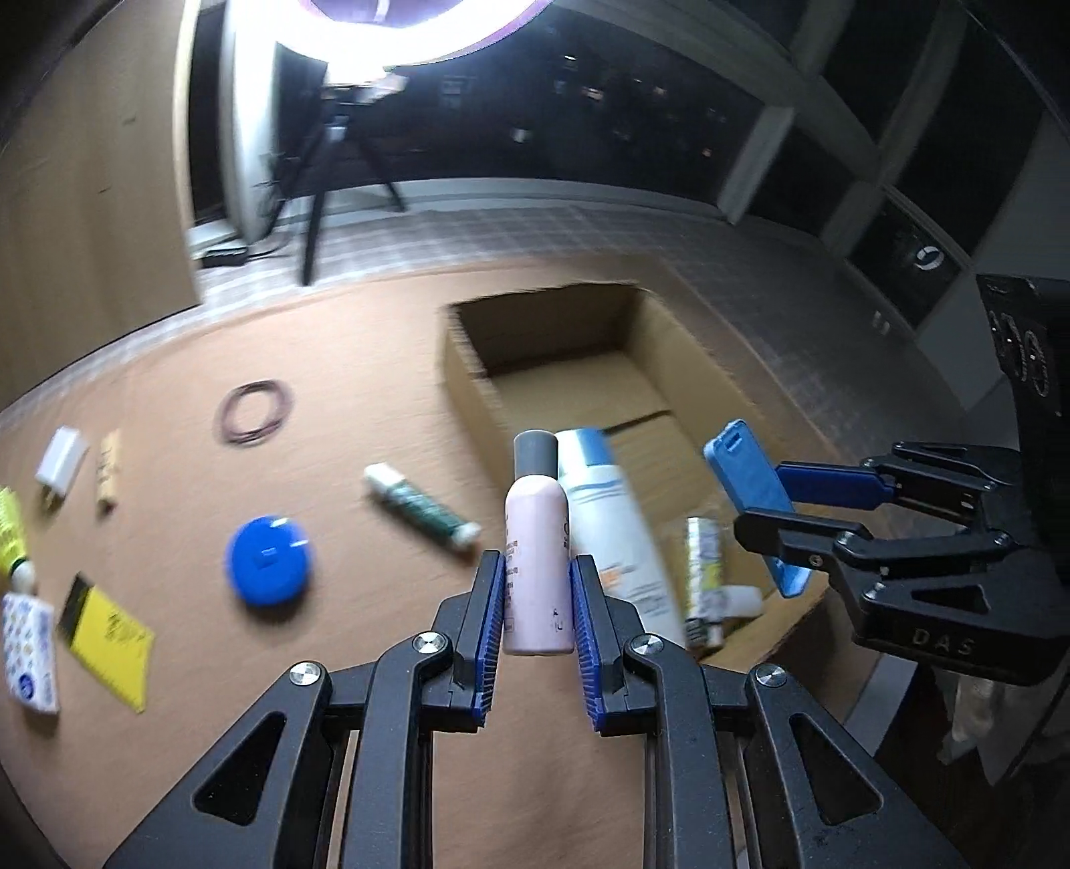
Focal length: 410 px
distance from camera to the tripod near (322, 194) ... 0.28m
distance from camera to the small yellow-green tube near (703, 555) ... 0.23m
distance from camera to the pink bottle near (537, 555) ... 0.11m
distance from camera to the blue round lid near (268, 559) ... 0.18m
width (the pink bottle near (537, 555)) ... 0.02m
Euclidean the tripod near (322, 194)–the blue round lid near (268, 559) ... 0.32m
